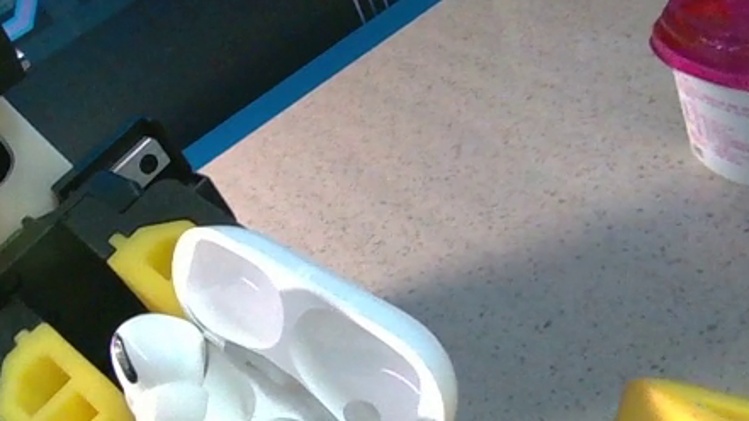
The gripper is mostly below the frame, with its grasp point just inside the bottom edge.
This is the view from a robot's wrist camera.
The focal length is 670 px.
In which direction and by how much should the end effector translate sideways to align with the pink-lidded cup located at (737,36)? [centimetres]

24.7cm right

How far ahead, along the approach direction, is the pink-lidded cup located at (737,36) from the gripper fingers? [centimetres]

28.7cm

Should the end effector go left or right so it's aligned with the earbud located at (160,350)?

left

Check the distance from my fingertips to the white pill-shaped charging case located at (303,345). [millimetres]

17mm

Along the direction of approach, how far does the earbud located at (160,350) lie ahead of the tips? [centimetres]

2.1cm

